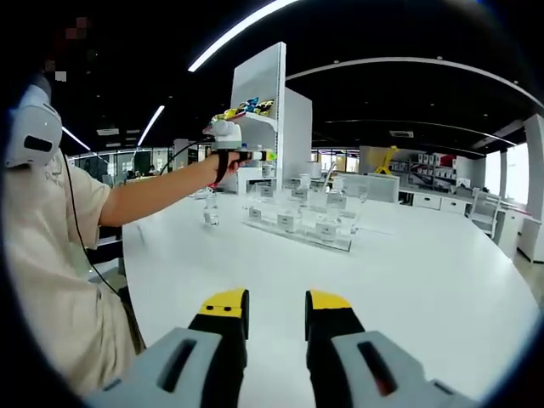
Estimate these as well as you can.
In this photo, of the spot at pixel [359, 139] and the spot at pixel [414, 121], the more distant one is the spot at pixel [359, 139].
In this photo, of the spot at pixel [337, 235] and the spot at pixel [255, 96], the more distant one is the spot at pixel [255, 96].
In this photo, of the spot at pixel [333, 288] and the spot at pixel [355, 252], the more distant one is the spot at pixel [355, 252].
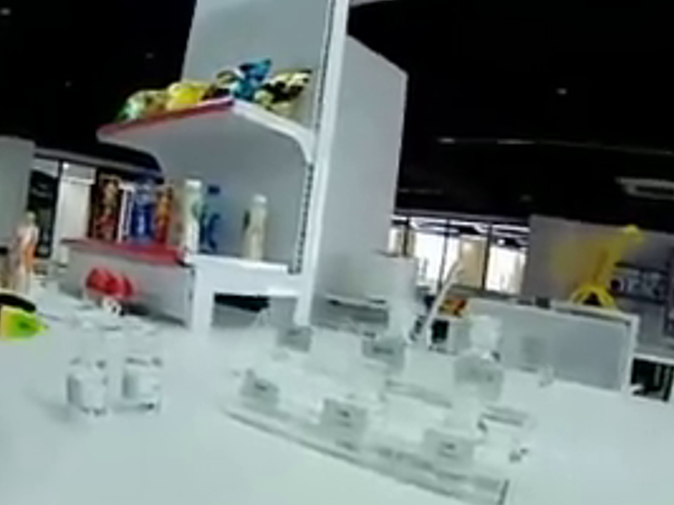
In this photo, of the spot at pixel [435, 183] and the spot at pixel [258, 155], the more distant one is the spot at pixel [435, 183].
In this photo, of the spot at pixel [665, 443] and the spot at pixel [54, 281], the more distant one is the spot at pixel [54, 281].
